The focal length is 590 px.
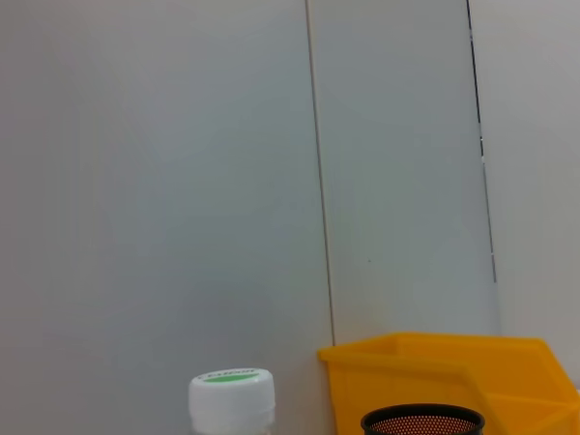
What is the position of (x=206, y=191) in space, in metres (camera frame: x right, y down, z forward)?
(-0.079, -0.024, 0.554)

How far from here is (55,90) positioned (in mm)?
460

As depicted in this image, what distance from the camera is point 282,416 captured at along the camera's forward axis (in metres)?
0.59

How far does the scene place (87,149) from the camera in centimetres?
47.4

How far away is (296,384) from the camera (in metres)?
0.61

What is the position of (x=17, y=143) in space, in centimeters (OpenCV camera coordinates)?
(-20.0, -5.4, 43.6)

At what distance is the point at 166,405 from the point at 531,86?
73.0 centimetres

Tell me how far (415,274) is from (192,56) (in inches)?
16.52

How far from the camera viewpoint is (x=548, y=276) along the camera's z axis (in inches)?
35.71

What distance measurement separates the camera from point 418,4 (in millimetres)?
868

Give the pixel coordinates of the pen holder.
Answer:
(424, 430)

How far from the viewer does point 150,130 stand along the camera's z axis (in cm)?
51.7

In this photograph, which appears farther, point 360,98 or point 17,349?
point 360,98

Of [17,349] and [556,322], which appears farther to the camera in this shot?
[556,322]

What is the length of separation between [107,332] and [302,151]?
295 mm

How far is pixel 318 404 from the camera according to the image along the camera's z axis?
0.63 m

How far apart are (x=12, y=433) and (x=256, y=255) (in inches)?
10.47

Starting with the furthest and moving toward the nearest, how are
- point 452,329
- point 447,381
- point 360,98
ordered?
point 452,329 → point 360,98 → point 447,381
